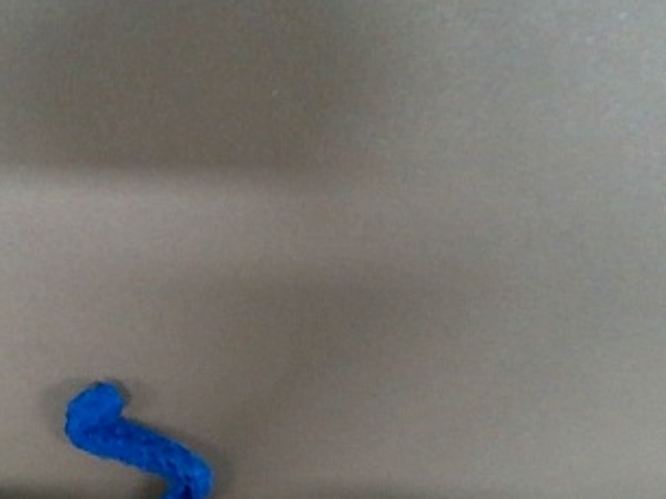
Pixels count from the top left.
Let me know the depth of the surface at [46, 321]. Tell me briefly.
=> About 14.4 centimeters from the camera.
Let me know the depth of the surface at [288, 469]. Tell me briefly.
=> About 15.8 centimeters from the camera.
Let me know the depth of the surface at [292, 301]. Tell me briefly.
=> About 14.9 centimeters from the camera.
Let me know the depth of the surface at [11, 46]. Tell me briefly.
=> About 13.1 centimeters from the camera.
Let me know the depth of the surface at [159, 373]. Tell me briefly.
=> About 14.9 centimeters from the camera.
